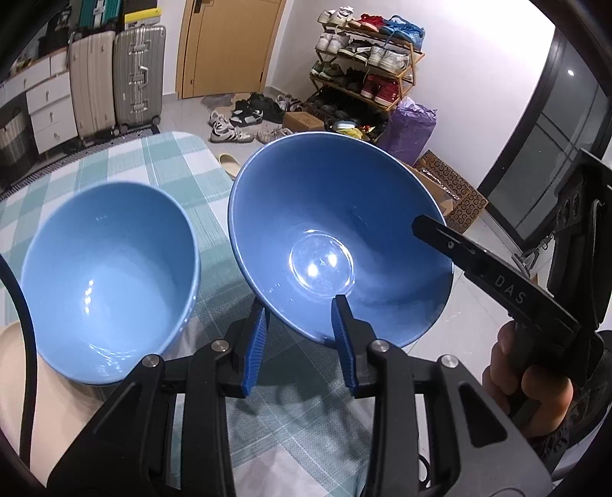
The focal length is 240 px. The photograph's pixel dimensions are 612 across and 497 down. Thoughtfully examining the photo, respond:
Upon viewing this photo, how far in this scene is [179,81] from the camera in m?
1.98

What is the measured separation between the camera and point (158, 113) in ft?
5.13

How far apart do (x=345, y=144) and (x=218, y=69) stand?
2965 mm

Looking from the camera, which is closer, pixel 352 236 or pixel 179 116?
pixel 352 236

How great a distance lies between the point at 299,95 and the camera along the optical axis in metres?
2.37

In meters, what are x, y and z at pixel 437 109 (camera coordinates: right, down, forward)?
(1.170, -1.117, 1.508)

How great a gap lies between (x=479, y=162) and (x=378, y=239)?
2.07m

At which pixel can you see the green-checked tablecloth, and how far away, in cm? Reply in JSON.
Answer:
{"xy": [153, 164], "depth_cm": 38.9}

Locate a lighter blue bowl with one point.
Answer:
(111, 279)

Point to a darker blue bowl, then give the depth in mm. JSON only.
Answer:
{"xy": [337, 237], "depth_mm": 208}

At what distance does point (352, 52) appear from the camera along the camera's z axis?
1.39 m

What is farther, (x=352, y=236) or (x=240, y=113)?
(x=240, y=113)

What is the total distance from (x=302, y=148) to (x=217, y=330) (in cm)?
20.5

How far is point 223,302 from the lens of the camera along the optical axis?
259 mm

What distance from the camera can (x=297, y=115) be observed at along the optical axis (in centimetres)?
177.5

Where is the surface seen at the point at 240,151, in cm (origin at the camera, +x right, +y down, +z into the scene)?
(-43.8, -63.4, 155.4)

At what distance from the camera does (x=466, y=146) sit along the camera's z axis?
150.3cm

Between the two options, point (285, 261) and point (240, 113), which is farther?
point (240, 113)

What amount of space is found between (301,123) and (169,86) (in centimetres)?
177.1

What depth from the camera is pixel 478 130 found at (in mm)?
1355
